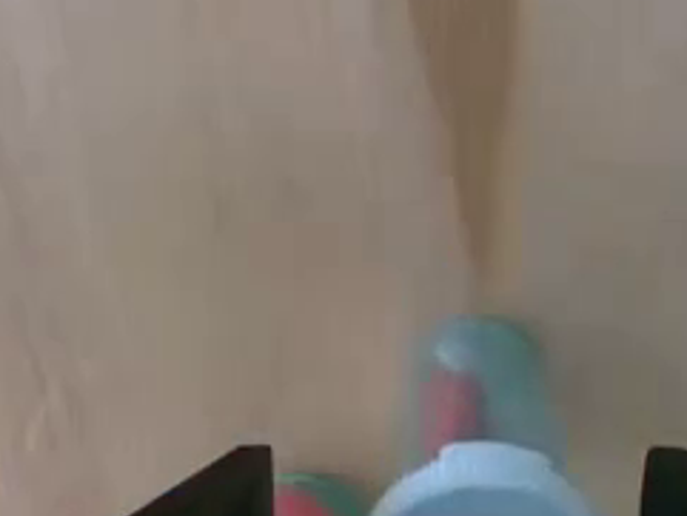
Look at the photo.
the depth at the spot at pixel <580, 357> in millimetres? about 161 mm
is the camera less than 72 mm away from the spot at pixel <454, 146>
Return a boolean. false
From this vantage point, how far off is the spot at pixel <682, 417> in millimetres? about 162 mm
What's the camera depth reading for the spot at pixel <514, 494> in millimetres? about 99 mm
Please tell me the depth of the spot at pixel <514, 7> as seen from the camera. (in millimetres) about 149 mm
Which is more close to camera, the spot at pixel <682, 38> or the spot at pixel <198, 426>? the spot at pixel <682, 38>
